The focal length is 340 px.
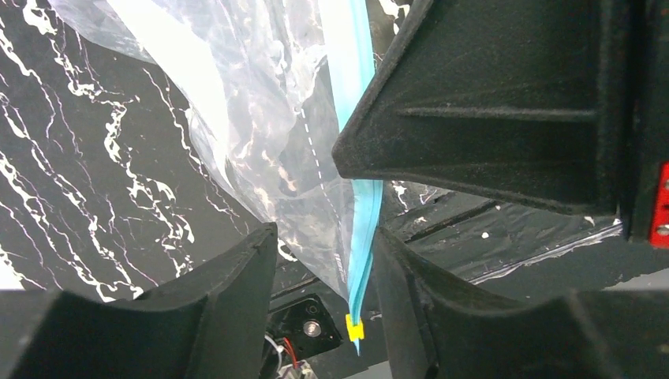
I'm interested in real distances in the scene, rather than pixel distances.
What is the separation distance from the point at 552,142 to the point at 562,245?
301 millimetres

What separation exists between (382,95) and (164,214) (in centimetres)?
36.0

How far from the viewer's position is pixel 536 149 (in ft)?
0.274

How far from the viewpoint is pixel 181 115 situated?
1.158 feet

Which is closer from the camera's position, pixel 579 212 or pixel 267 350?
pixel 579 212

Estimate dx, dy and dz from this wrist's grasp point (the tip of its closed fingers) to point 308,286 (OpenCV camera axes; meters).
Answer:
(-0.020, 0.088, 0.236)

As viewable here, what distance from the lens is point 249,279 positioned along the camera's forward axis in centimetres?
9.9

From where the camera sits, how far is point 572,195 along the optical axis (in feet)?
0.245

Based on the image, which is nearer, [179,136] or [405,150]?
[405,150]

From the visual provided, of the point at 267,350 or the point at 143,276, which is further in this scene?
the point at 143,276

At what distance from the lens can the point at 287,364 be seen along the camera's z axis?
40.6 centimetres

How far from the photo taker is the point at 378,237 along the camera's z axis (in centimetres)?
13.1

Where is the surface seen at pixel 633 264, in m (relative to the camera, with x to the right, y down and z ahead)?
(0.283, 0.066, 0.313)

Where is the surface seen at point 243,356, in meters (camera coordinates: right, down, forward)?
(-0.023, 0.044, 0.092)

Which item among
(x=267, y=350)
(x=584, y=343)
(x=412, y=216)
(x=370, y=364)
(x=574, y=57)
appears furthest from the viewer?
(x=370, y=364)

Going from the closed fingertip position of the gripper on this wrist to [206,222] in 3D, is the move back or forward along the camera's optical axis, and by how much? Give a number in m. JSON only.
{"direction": "forward", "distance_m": 0.232}

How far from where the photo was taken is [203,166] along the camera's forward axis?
1.196ft

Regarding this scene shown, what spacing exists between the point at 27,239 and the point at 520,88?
0.568m

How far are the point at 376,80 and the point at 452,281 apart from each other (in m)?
0.057

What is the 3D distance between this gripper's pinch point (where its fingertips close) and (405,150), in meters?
0.061

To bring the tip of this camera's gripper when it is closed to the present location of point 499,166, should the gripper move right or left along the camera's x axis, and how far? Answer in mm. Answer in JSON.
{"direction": "right", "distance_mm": 48}

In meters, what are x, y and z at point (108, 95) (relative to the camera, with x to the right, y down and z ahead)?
(-0.235, -0.104, 0.361)

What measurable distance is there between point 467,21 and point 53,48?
17.52 inches

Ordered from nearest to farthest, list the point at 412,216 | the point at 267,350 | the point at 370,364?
1. the point at 412,216
2. the point at 267,350
3. the point at 370,364

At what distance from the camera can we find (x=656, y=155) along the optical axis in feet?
0.176

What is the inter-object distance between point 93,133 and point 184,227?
0.144m

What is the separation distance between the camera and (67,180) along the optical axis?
39.9 cm
